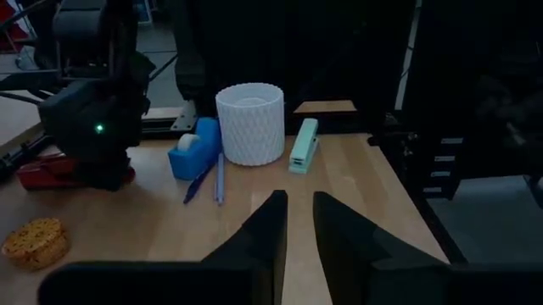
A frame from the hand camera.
[request] Is the white ribbed cup too wide for a parallel gripper with a 4.8 centimeters stroke? Yes or no?
[reply] Yes.
[request] Please state how far the white ribbed cup @ [257, 140] has to travel left/right, up/down and forward/back, in directions relative to the camera, to get to the blue tape dispenser @ [195, 152]. Answer in cm. Positive means right and down and forward.
[reply] (-10.6, 2.1, -0.6)
